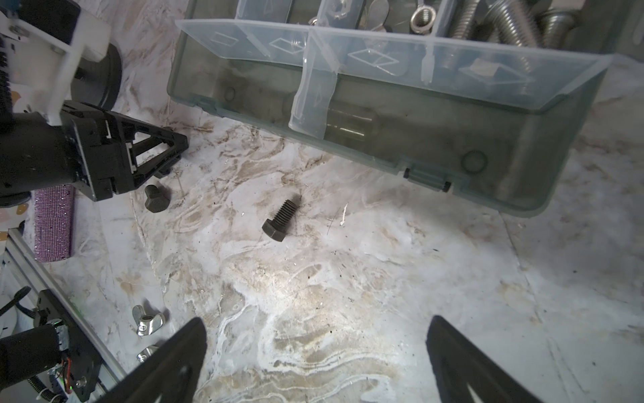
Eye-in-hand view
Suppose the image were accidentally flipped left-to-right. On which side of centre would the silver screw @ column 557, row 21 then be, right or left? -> left
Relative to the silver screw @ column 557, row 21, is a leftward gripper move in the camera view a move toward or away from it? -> away from
